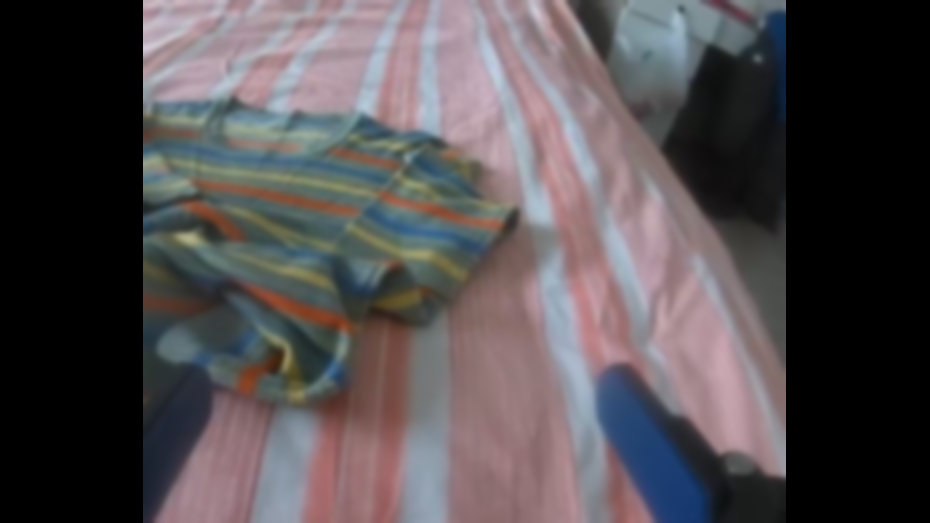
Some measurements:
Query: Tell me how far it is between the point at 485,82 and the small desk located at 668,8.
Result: Roughly 47.2 inches
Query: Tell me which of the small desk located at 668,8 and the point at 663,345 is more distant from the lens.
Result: The small desk located at 668,8
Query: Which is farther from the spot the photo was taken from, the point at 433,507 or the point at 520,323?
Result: The point at 520,323
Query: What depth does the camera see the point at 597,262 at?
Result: Roughly 15.7 inches
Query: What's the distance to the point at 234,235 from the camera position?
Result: Roughly 11.7 inches
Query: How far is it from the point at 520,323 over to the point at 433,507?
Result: Roughly 6.0 inches
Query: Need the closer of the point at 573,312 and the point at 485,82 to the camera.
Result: The point at 573,312
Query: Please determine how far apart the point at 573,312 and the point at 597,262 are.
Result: Roughly 2.8 inches
